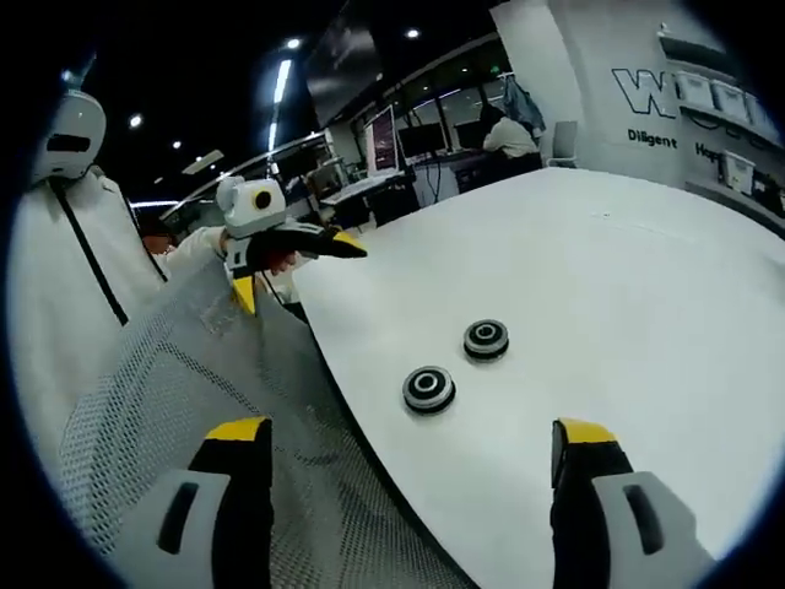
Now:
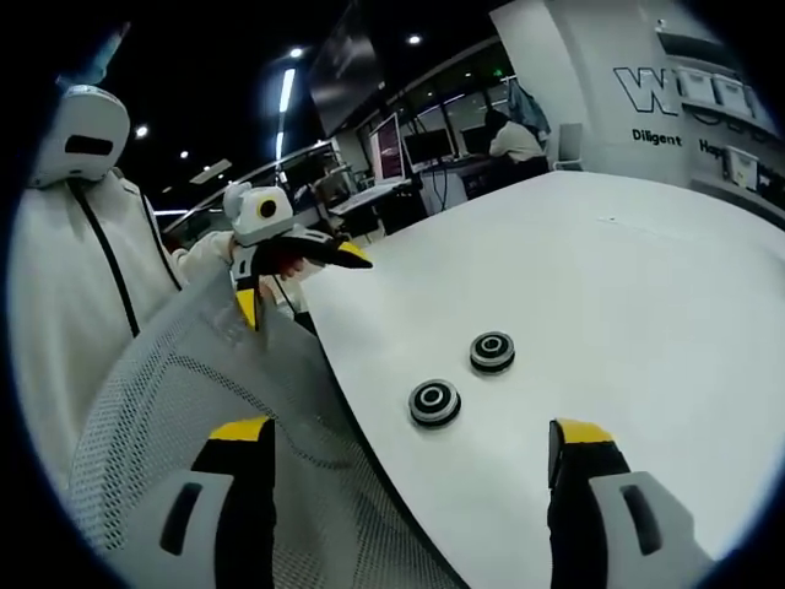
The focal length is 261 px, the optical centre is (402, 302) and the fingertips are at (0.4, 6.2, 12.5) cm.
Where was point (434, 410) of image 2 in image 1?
[429, 396]
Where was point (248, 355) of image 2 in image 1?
[238, 349]
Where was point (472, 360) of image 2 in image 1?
[466, 347]
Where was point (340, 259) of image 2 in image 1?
[334, 249]
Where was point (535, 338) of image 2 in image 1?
[528, 326]
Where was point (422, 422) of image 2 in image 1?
[416, 409]
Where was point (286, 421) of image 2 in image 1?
[277, 410]
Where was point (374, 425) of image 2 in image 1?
[367, 412]
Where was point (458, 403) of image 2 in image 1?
[452, 389]
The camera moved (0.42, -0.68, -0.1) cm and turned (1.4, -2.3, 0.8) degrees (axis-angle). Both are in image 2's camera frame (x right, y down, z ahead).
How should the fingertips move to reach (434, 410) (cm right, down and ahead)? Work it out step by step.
In image 1: (429, 396)
Lens distortion: small
Without the rotation = (429, 396) rotated by (-1.4, 2.3, -0.8) degrees = (441, 403)
Disparity in x = 441 - 434 = 7 px, too small to triangulate
Estimated depth ≈ 19.6 cm
Right of the camera ≈ 2.6 cm
Down from the camera ≈ 8.6 cm
From the fingertips = (right, down, depth) - fingertips = (2.6, 8.6, 19.6) - (0.4, 6.2, 12.5) = (2.2, 2.4, 7.1) cm
Between the fingers? no
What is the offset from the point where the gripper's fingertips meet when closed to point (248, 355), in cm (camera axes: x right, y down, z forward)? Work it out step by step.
In image 1: (238, 349)
Lens distortion: too large to triangulate
Estimated depth ≈ 23.0 cm
Right of the camera ≈ -15.8 cm
Down from the camera ≈ 5.4 cm
From the fingertips = (right, down, depth) - fingertips = (-15.8, 5.4, 23.0) - (0.4, 6.2, 12.5) = (-16.2, -0.8, 10.5) cm
Between the fingers? no
